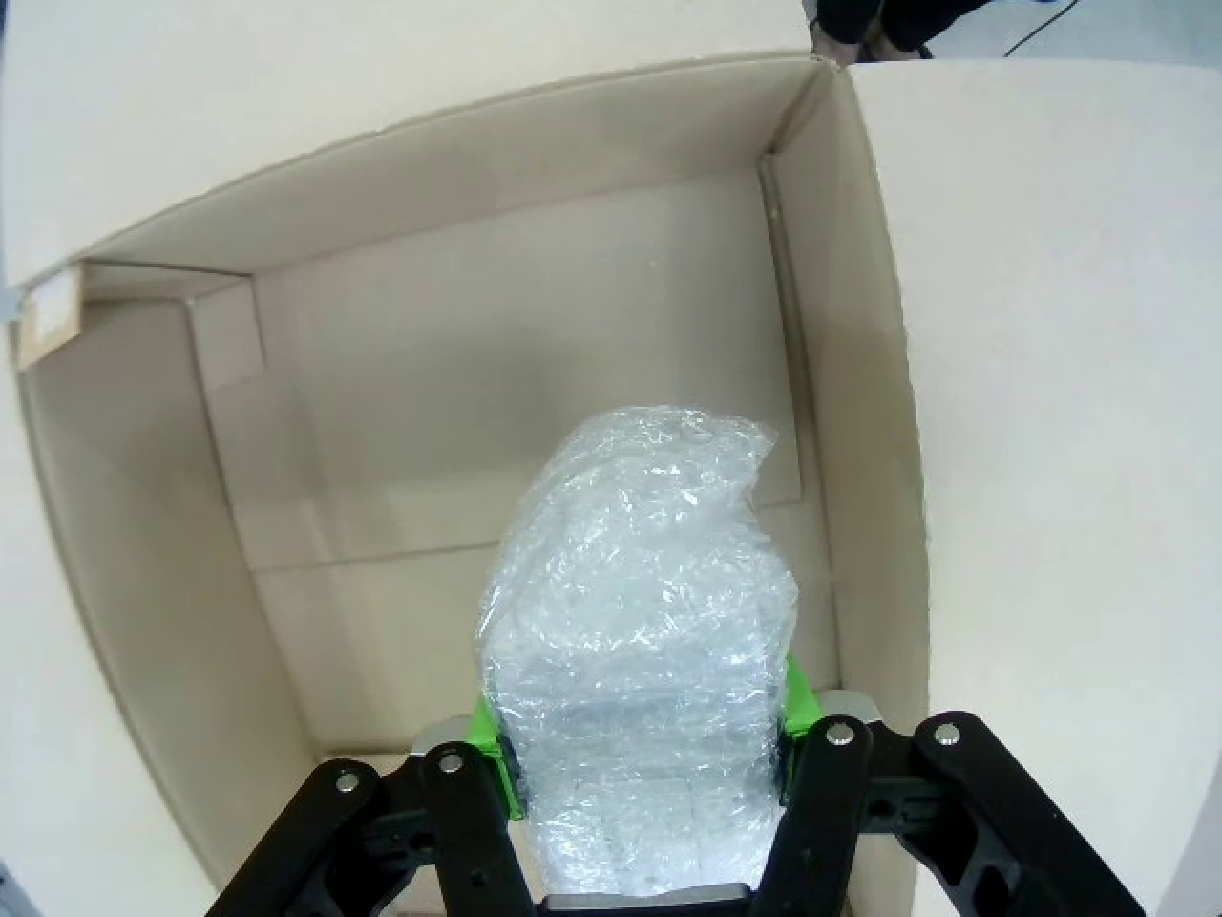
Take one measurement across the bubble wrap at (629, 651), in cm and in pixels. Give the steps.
Physical size ≈ 5.1 cm
Opposite edges: (478, 651), (785, 651)
Size in pixels = 785 − 478 = 307 px
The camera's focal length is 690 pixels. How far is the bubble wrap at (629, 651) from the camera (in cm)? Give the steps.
Depth = focal length × physical size ÷ size in pixels = 690 × 5.1 ÷ 307 = 11.5 cm
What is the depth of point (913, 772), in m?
0.096
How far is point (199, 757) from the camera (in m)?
0.220
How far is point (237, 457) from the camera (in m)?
0.271
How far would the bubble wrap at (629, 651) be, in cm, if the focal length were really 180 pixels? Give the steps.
Depth = focal length × physical size ÷ size in pixels = 180 × 5.1 ÷ 307 = 3.0 cm
